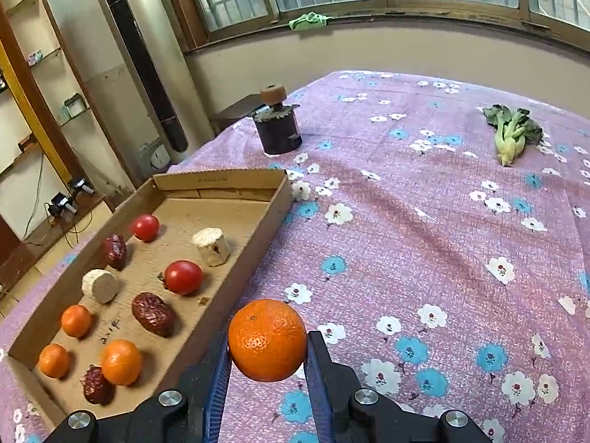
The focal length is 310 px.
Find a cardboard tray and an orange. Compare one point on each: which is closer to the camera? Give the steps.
Cardboard tray: pixel (272, 211), depth: about 27.1 cm
Orange: pixel (267, 340), depth: about 10.6 cm
Comparison: 10.6 < 27.1
Answer: orange
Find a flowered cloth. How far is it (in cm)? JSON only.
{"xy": [457, 236], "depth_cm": 22.5}
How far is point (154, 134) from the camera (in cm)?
203.5
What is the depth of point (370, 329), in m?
0.199
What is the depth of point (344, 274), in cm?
23.8
